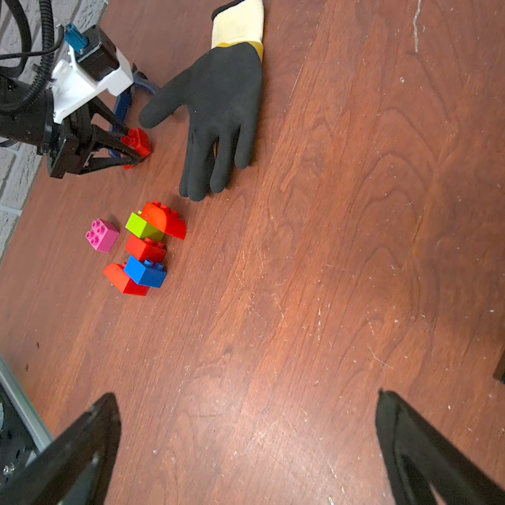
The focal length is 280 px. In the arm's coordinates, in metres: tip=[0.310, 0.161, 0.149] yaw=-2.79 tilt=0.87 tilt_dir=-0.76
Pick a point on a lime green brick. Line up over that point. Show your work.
Lime green brick: pixel (139, 227)
Spot straight below the gripper: (338, 371)
Offset right in the image ≈ -0.203 m
Offset up in the image ≈ 0.135 m
Image right, in the arm's axes = (cos(yaw), sin(yaw)) = (cos(-2.79), sin(-2.79)) = (-0.939, -0.344)
Image up, in the arm's axes = (-sin(yaw), cos(yaw)) = (0.344, -0.939)
Move = offset right × image right + offset up × image up = -0.203 × (-0.939, -0.344) + 0.135 × (0.344, -0.939) = (0.237, -0.057) m
Target = tip + move = (0.310, 0.161) + (0.237, -0.057) = (0.547, 0.104) m
Length of the move = √(0.237² + (-0.057)²) = 0.244 m
Lined up before moving (within 0.02 m)? 0.244 ≥ 0.02, so no
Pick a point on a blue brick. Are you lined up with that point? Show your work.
Blue brick: pixel (147, 272)
Spot straight below the gripper: (338, 371)
Offset right in the image ≈ -0.188 m
Offset up in the image ≈ 0.085 m
Image right, in the arm's axes = (cos(yaw), sin(yaw)) = (cos(-2.79), sin(-2.79)) = (-0.939, -0.344)
Image up, in the arm's axes = (-sin(yaw), cos(yaw)) = (0.344, -0.939)
Move = offset right × image right + offset up × image up = -0.188 × (-0.939, -0.344) + 0.085 × (0.344, -0.939) = (0.206, -0.015) m
Target = tip + move = (0.310, 0.161) + (0.206, -0.015) = (0.516, 0.146) m
Length of the move = √(0.206² + (-0.015)²) = 0.207 m
Lined up (within 0.02 m)? 0.207 ≥ 0.02, so no
